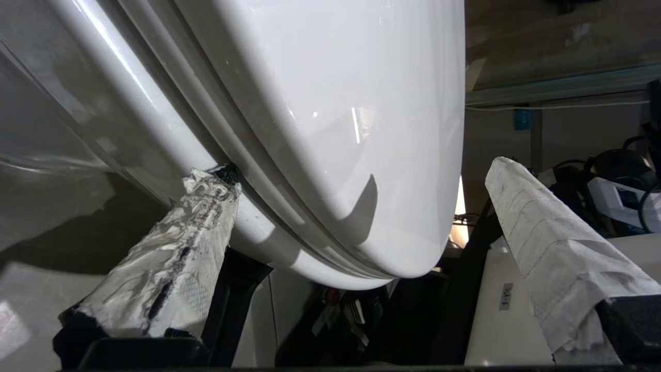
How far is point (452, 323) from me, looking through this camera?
~391 mm
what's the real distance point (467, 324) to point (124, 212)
~499 mm
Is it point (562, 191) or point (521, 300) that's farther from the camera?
point (562, 191)
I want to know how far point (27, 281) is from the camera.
~415 mm
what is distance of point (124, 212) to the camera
~511 mm
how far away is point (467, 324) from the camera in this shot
~380 mm
